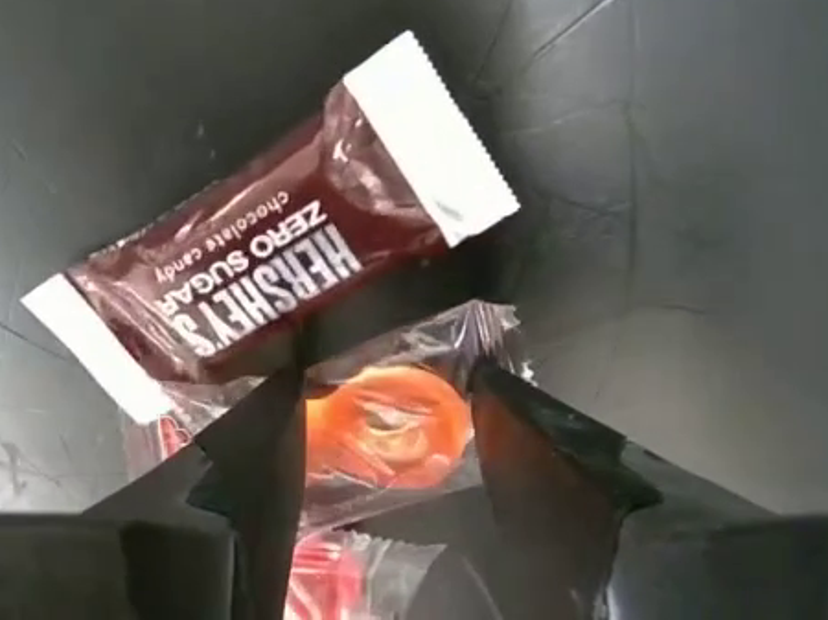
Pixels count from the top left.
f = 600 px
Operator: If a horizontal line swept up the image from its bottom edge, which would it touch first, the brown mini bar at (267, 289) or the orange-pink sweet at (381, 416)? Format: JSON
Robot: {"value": "the orange-pink sweet"}
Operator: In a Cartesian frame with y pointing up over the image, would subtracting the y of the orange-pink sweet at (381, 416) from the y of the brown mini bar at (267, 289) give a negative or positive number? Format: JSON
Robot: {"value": "positive"}
